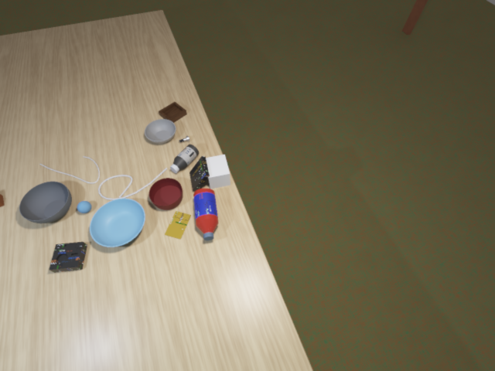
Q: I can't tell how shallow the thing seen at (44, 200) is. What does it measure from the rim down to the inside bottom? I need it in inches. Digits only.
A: 2.3
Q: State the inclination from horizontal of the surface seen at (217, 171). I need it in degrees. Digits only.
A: 1
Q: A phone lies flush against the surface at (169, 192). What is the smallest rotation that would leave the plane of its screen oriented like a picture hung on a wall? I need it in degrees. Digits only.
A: 90
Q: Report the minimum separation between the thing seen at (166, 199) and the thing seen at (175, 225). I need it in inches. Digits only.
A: 0.4
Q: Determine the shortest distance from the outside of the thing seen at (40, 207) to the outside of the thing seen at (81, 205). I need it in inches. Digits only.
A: 0.8
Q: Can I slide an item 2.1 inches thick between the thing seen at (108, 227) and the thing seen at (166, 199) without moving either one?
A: nope
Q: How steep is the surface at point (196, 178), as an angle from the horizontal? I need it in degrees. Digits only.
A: 56
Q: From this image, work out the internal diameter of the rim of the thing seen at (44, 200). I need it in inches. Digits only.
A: 5.3
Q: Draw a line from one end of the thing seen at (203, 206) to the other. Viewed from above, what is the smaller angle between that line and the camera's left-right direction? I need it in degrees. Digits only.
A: 80
